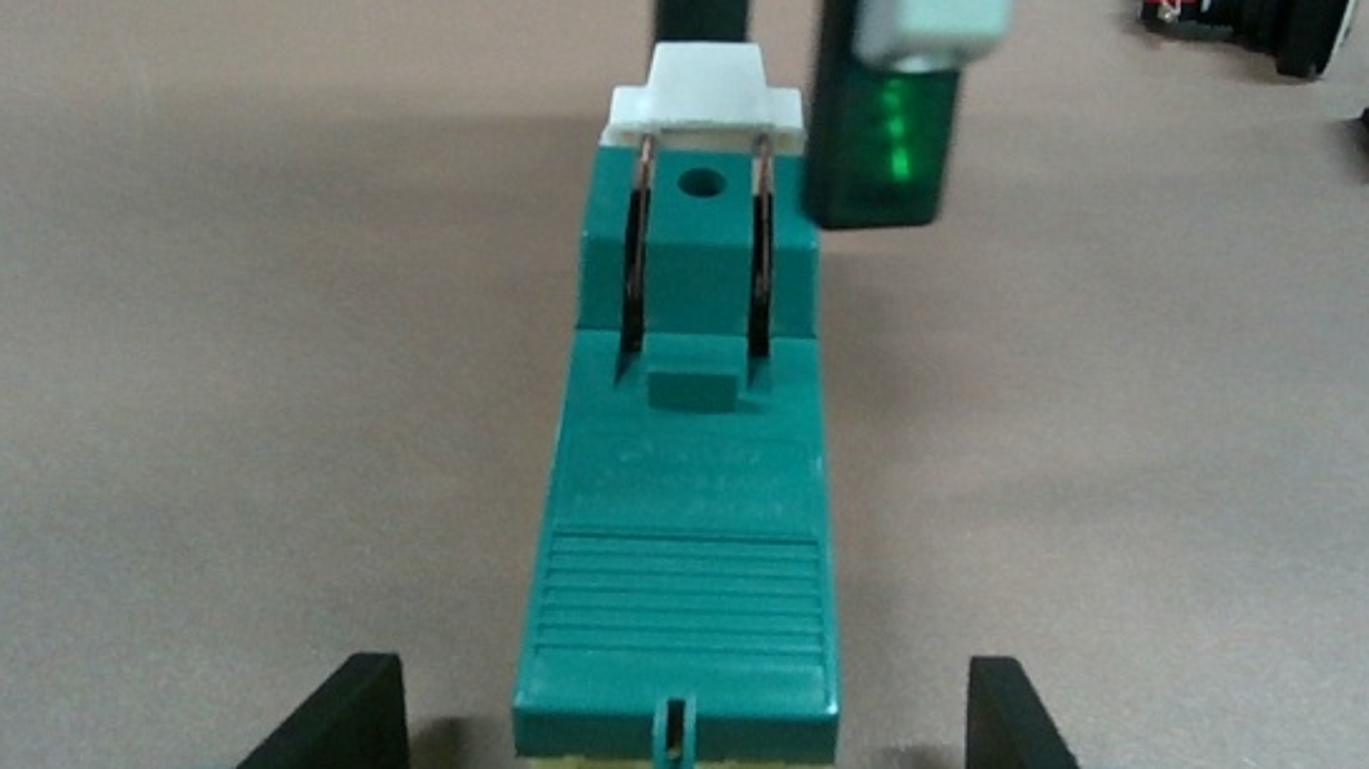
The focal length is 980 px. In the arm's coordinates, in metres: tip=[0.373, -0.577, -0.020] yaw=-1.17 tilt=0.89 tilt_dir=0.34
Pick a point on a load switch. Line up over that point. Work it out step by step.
Load switch: pixel (687, 488)
Spot straight below the gripper: (687, 713)
Gap right in the picture ≈ -0.001 m
Gap up in the picture ≈ 0.018 m
Picture right, in the arm's axes = (cos(yaw), sin(yaw)) = (cos(-1.17), sin(-1.17)) = (0.390, -0.921)
Picture up, in the arm's axes = (-sin(yaw), cos(yaw)) = (0.921, 0.390)
Move = gap right * picture right + gap up * picture up = -0.001 * (0.390, -0.921) + 0.018 * (0.921, 0.390) = (0.016, 0.008) m
Goal = tip + move = (0.373, -0.577) + (0.016, 0.008) = (0.389, -0.569) m
Length of the move = sqrt(0.016^2 + 0.008^2) = 0.018 m
Lined up before the move (within 0.02 m)? 0.018 < 0.02, so yes
